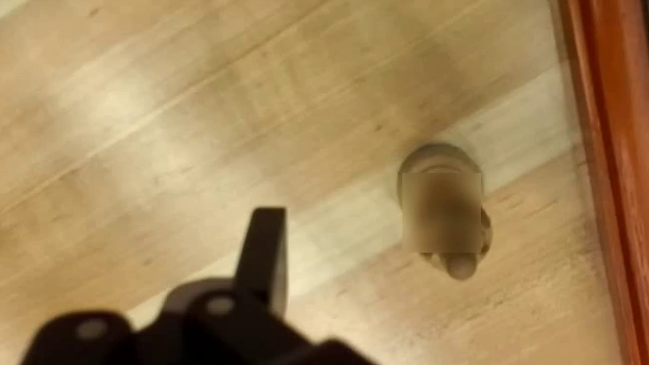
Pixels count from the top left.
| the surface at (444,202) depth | 0.19 metres. |
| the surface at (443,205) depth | 0.19 metres. |
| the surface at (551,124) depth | 0.23 metres. |
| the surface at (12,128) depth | 0.24 metres. |
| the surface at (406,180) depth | 0.22 metres. |
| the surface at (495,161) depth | 0.23 metres. |
